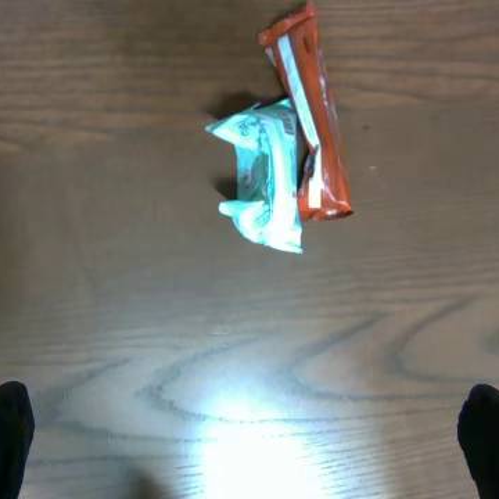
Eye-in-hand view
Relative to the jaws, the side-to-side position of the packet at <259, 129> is 0.5 in to the right.
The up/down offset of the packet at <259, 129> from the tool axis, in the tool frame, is 0.2 in up.
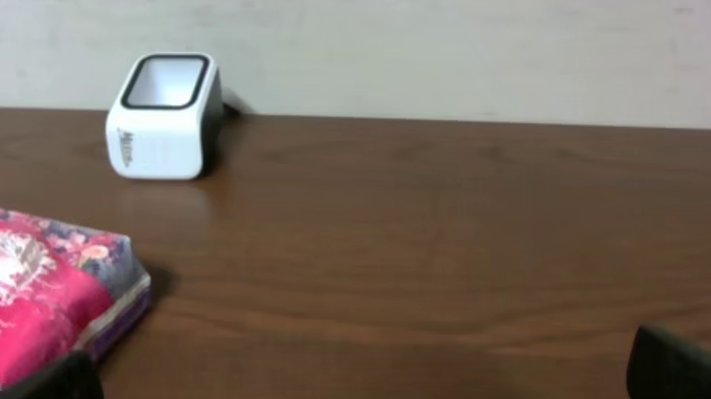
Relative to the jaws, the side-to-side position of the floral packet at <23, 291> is 6.8 in to the left.
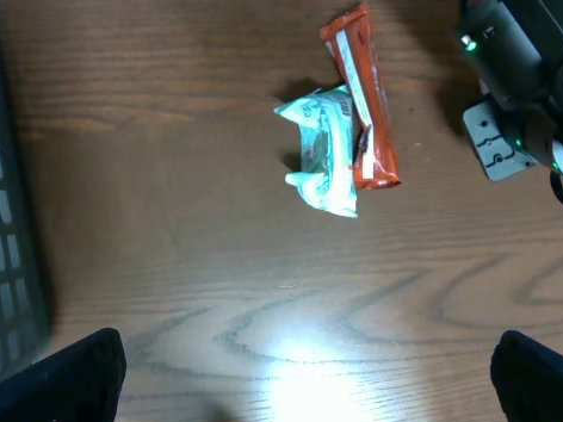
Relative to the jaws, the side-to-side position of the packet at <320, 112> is 0.5 in to the right.
